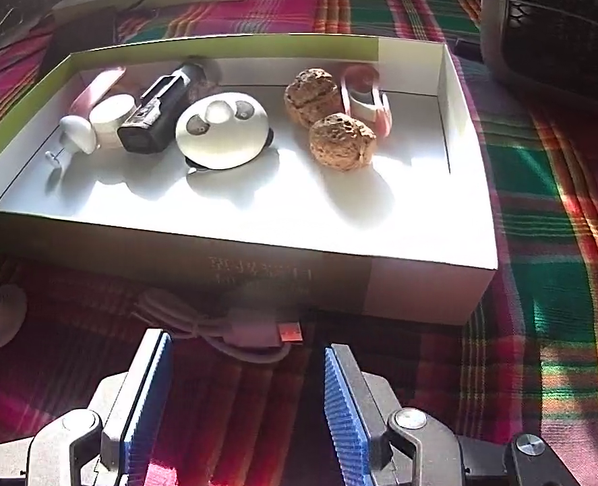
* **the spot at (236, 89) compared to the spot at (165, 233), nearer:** The spot at (165, 233)
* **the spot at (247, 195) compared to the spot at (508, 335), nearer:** The spot at (508, 335)
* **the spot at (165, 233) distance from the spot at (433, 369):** 10 centimetres
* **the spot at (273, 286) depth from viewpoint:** 13 centimetres
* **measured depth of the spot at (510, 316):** 14 centimetres
